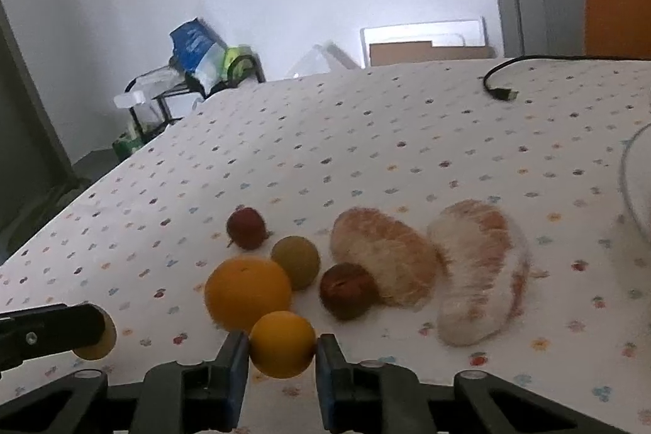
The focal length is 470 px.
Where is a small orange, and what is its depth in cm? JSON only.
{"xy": [283, 341], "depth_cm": 12.3}
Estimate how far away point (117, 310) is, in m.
0.26
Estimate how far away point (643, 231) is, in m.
0.14
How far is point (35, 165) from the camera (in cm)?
237.1
